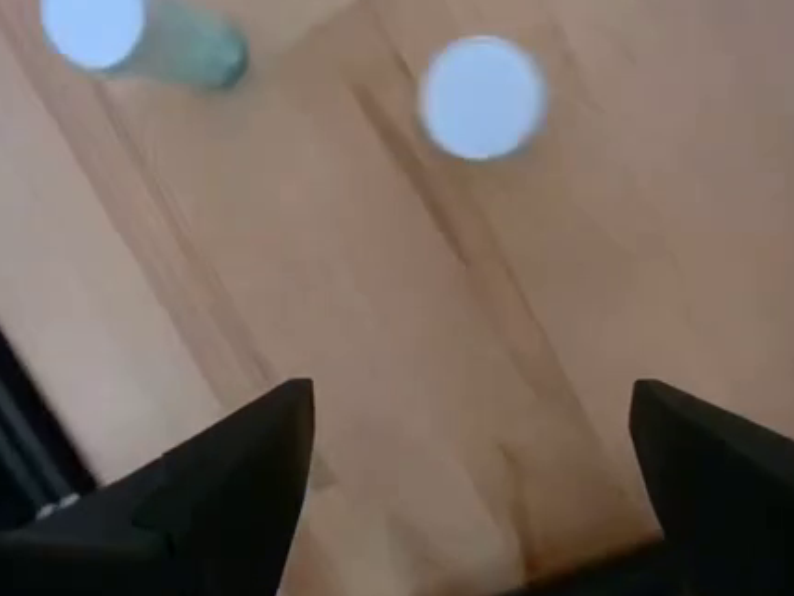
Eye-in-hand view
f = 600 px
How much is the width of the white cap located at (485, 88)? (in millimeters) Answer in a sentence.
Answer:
A grasp on the white cap located at (485, 88) requires a jaw opening of about 27 mm.
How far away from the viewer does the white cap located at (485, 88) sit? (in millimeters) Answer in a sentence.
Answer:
The distance from the camera to the white cap located at (485, 88) comes out to 130 mm.
